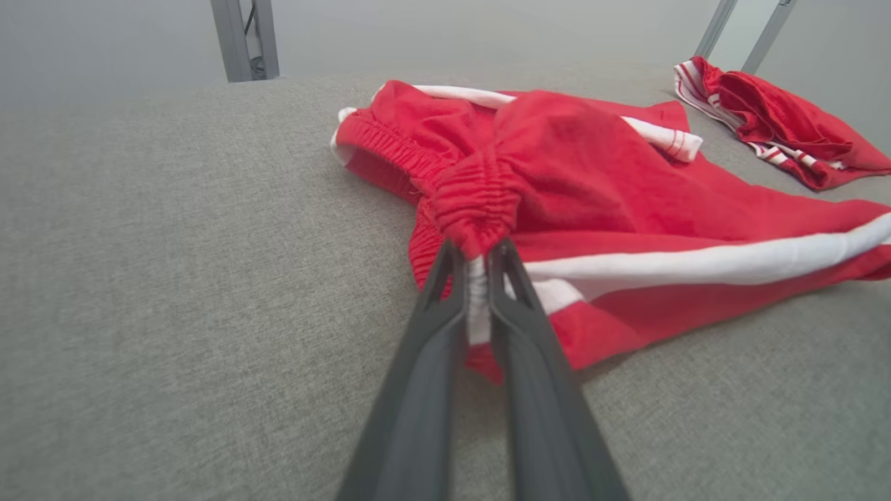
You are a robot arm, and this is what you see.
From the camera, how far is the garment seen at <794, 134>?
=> 352 millimeters
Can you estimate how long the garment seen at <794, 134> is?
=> 200 millimeters
